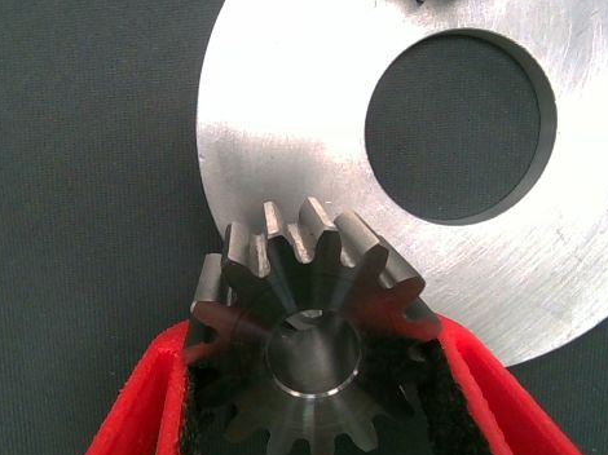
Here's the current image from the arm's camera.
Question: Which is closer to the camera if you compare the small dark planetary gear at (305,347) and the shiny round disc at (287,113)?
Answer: The small dark planetary gear

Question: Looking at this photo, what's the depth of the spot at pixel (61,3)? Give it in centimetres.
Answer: About 12.1 centimetres

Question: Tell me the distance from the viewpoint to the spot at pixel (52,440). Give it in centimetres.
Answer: About 14.3 centimetres

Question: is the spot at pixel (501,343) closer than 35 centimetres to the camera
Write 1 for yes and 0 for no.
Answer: 1

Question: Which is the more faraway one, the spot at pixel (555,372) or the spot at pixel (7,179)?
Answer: The spot at pixel (555,372)

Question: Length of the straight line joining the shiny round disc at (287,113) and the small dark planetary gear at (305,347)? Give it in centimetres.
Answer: About 6.4 centimetres

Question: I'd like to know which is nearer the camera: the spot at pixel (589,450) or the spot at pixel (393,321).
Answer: The spot at pixel (393,321)

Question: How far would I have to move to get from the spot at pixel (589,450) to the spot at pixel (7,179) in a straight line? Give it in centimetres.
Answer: About 19.0 centimetres

